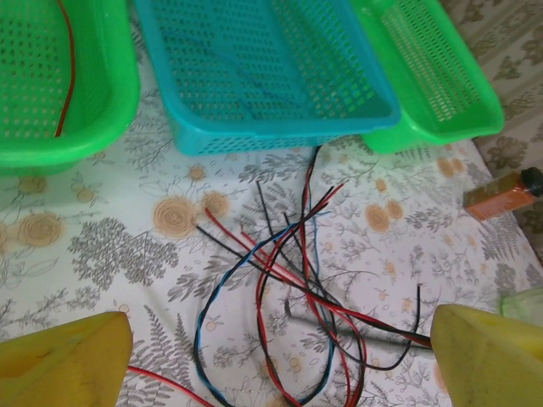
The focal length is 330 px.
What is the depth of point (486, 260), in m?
0.514
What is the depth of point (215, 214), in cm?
33.2
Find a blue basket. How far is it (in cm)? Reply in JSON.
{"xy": [257, 74], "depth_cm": 43.3}
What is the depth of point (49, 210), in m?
0.265
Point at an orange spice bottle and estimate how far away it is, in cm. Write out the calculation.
Position in the image: (513, 191)
Opposite edges: (499, 178), (510, 210)
Apparent span = √((510 - 499)² + (210 - 178)²) = 34 px
Real span ≈ 5.1 cm
Depth = focal length · real span / apparent span = 330 · 5.1 / 34 = 49.5 cm
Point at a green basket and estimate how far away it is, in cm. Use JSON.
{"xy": [35, 38], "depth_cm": 31.0}
